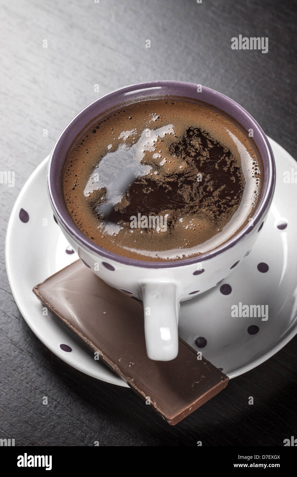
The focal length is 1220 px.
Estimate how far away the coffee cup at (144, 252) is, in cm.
47.4
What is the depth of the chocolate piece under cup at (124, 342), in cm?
49.9
